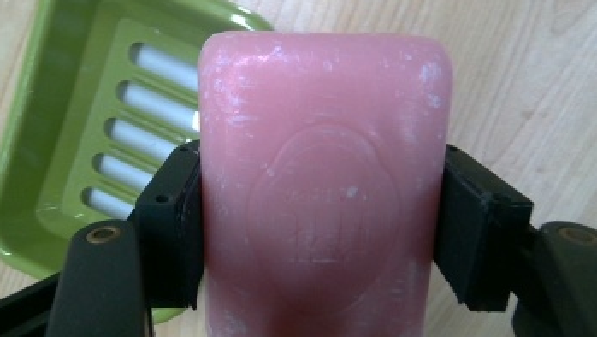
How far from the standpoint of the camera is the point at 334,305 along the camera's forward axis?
0.268 feet

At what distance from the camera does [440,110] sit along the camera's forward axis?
74 millimetres

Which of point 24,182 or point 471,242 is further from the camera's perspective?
point 24,182

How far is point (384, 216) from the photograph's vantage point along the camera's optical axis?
0.077 metres

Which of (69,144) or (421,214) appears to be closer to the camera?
(421,214)

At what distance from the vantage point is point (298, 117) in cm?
7.1

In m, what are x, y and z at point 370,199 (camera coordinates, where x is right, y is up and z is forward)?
(0.014, -0.006, 0.076)

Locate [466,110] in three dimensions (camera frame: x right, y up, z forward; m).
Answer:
(0.072, 0.025, 0.163)

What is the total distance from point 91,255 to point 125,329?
2.0 cm

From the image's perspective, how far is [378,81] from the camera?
0.232 feet

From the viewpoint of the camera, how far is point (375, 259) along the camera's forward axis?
0.079 meters

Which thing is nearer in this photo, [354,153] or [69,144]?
[354,153]

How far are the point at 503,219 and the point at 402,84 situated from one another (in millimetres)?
31

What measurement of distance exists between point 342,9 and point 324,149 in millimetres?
106

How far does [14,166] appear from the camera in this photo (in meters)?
0.142

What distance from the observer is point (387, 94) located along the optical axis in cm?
7.1

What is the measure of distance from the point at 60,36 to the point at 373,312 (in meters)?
0.144
